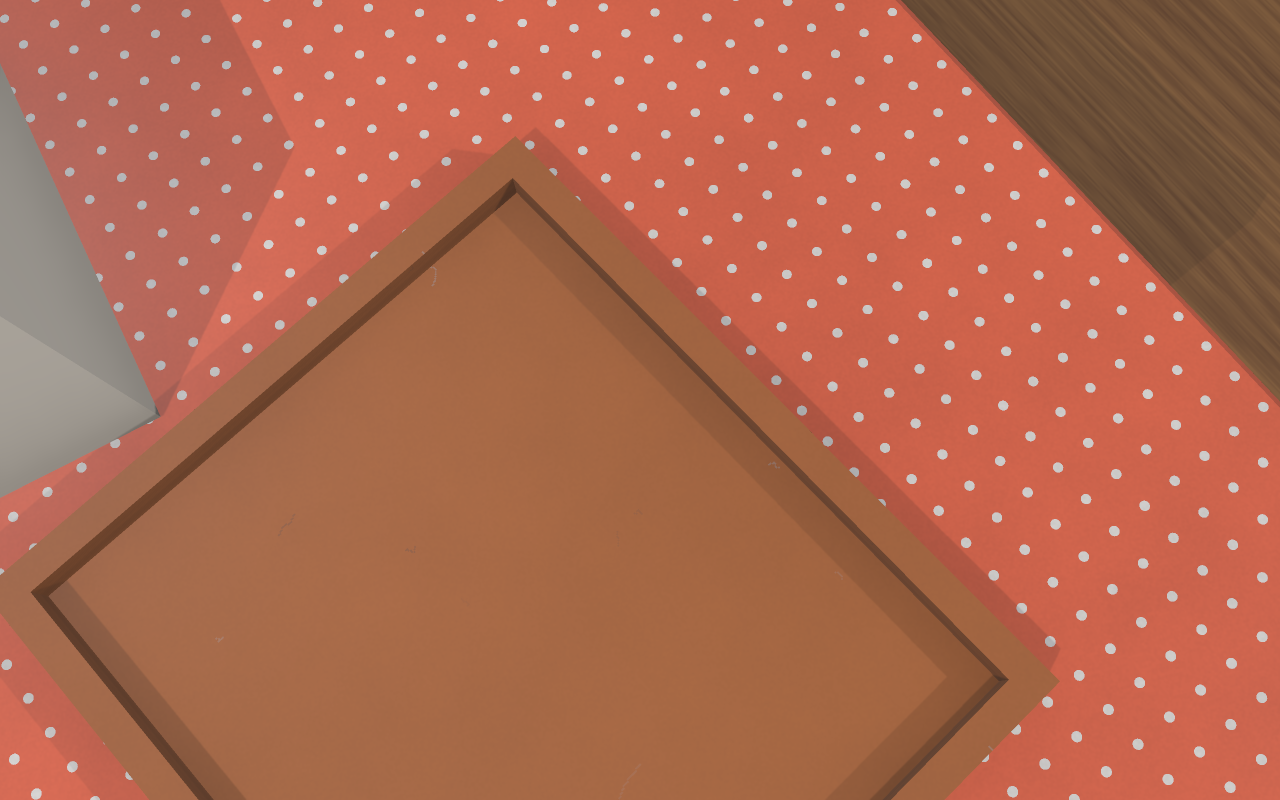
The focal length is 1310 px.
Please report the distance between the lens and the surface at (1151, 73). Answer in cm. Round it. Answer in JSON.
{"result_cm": 95}
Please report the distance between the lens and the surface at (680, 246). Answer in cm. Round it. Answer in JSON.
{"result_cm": 27}
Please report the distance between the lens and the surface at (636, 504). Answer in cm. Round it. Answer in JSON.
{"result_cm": 26}
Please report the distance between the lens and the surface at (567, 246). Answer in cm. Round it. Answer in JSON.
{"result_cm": 27}
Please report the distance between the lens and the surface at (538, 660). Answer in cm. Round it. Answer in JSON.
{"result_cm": 25}
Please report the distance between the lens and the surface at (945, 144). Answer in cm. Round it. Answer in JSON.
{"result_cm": 28}
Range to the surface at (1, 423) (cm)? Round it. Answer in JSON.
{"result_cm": 23}
